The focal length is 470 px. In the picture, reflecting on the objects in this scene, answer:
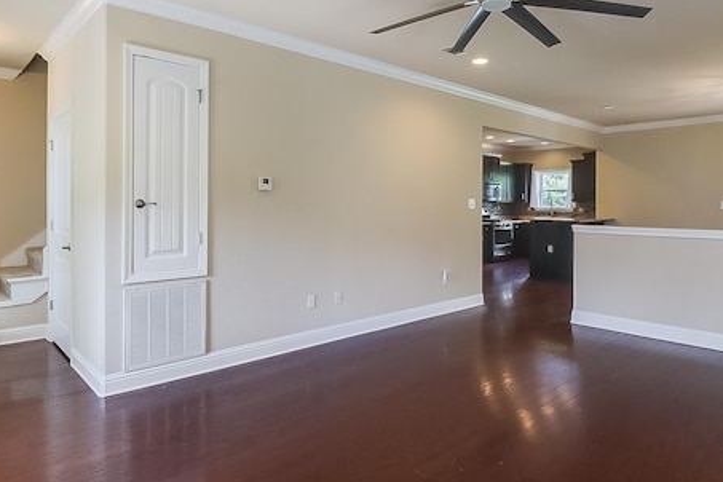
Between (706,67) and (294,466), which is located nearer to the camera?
(294,466)

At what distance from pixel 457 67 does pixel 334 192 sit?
73.4 inches

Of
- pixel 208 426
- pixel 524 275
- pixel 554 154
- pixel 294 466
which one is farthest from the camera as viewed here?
pixel 554 154

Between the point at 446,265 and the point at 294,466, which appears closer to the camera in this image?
the point at 294,466

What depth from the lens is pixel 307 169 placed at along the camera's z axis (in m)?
4.34

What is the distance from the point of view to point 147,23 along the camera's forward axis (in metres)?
3.46

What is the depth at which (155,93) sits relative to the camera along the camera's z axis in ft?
11.5

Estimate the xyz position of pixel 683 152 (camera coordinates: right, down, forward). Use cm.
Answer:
(543, -149, 743)

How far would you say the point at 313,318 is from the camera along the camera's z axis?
4.51 m

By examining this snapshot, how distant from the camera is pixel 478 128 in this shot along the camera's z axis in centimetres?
590

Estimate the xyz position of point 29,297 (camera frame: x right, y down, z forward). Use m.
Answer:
(-3.17, 0.53, 4.87)

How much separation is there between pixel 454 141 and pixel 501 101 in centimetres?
116

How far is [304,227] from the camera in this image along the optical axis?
14.3 feet

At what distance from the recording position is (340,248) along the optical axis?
4.66 metres

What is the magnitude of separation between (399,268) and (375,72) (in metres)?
2.10

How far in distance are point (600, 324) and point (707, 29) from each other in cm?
302

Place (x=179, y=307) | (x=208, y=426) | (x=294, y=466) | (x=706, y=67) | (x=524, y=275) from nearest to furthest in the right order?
1. (x=294, y=466)
2. (x=208, y=426)
3. (x=179, y=307)
4. (x=706, y=67)
5. (x=524, y=275)

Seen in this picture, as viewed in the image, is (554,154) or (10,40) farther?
(554,154)

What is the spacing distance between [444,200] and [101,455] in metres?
4.07

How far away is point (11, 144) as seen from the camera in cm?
555

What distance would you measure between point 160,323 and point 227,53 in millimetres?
2158

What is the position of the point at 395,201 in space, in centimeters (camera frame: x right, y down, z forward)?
(38, -43, 509)

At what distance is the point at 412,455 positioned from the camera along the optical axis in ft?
8.52
